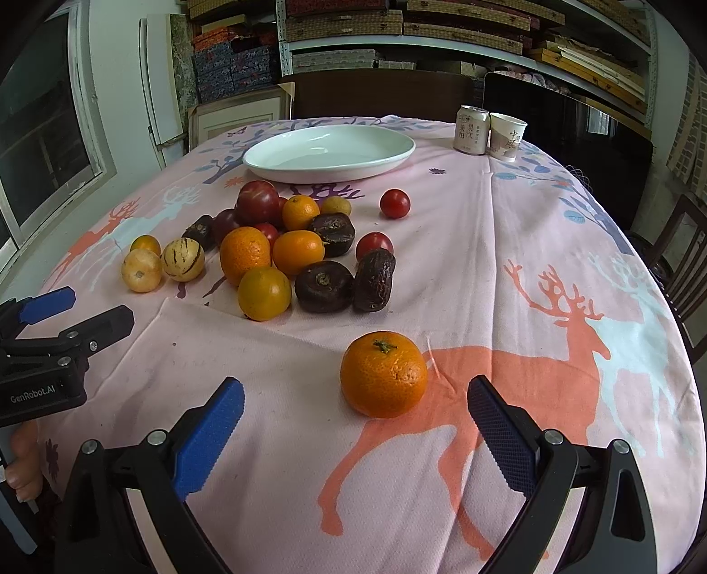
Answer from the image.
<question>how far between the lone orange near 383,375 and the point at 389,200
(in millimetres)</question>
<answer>approx 193 mm</answer>
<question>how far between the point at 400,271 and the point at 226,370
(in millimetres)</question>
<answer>approx 148 mm</answer>
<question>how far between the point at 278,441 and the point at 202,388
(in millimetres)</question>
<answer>approx 63 mm</answer>
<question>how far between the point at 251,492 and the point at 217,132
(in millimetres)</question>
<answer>approx 1578 mm</answer>
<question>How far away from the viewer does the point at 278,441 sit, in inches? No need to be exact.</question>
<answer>5 in.</answer>
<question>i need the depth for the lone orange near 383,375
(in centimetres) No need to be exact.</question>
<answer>Approximately 12 cm.</answer>
